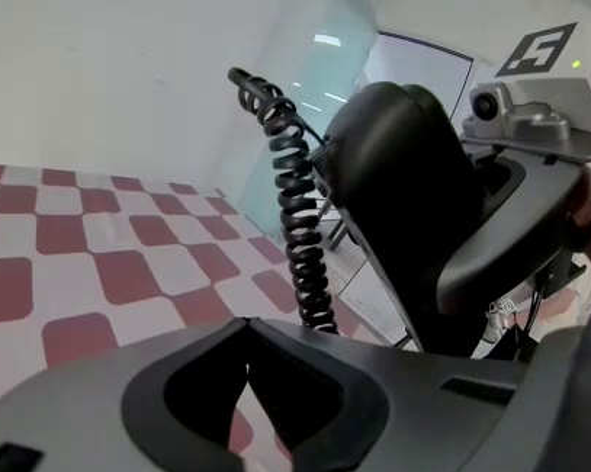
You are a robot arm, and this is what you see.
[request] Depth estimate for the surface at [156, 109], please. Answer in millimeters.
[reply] ~745 mm
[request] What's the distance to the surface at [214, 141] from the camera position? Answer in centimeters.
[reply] ~110.7 cm
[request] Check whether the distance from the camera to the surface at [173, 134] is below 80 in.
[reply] Yep
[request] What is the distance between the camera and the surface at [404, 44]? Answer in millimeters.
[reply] ~1627 mm
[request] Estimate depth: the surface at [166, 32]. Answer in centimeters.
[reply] ~56.3 cm
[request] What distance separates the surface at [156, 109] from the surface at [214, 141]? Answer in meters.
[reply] ~0.394 m
